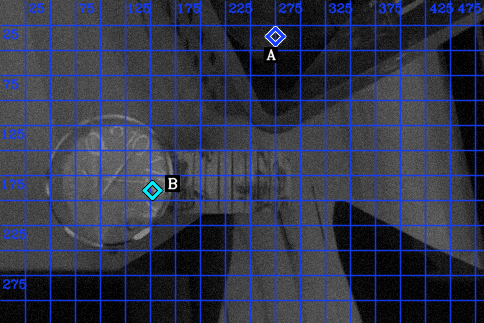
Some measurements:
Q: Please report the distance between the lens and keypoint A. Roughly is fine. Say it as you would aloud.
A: One hundred thirteen millimetres.
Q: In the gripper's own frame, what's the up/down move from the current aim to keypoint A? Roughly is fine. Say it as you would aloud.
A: Up sixty-two millimetres.
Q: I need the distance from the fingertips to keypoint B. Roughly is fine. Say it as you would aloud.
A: Forty-eight millimetres.
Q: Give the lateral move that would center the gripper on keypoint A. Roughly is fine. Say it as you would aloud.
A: Left three millimetres.
